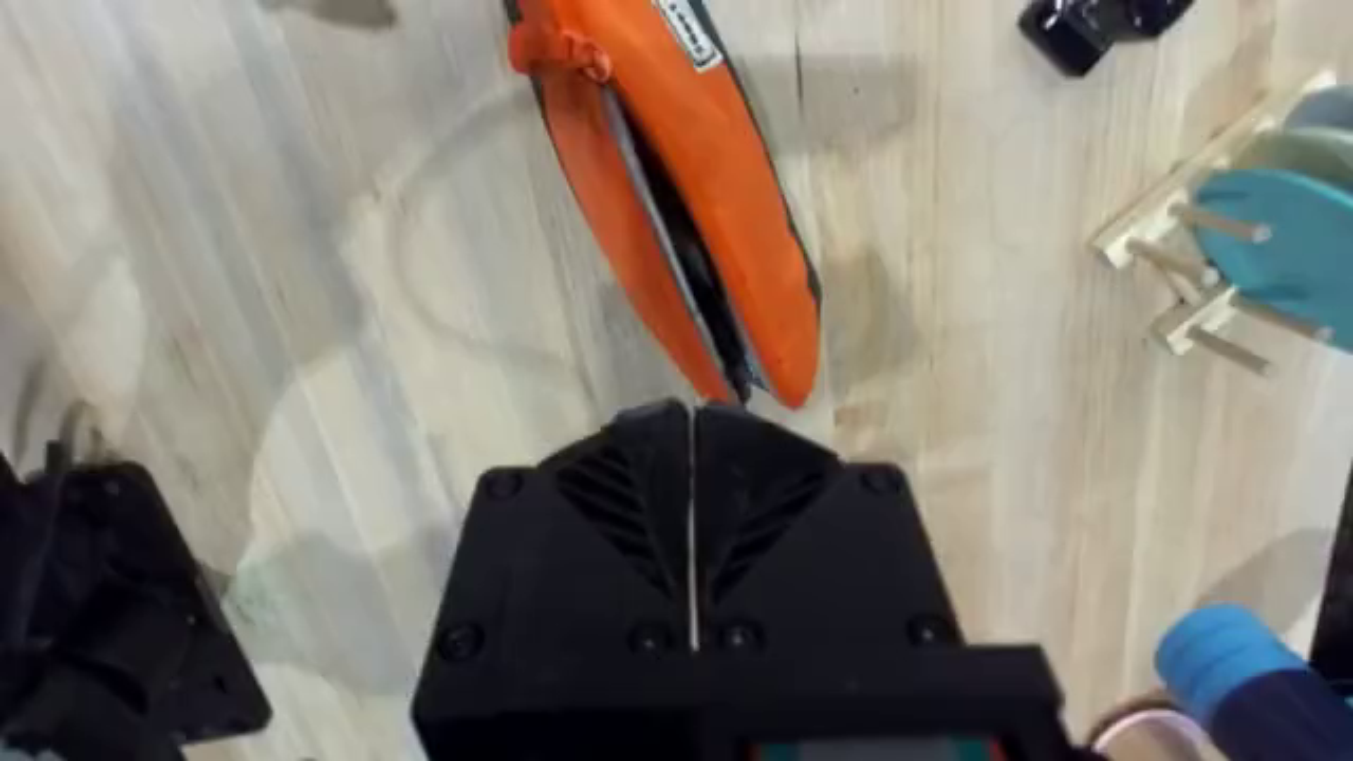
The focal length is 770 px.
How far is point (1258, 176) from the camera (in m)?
0.333
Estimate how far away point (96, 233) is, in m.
0.372
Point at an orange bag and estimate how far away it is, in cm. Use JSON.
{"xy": [660, 146], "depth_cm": 28.0}
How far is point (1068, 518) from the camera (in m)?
0.478
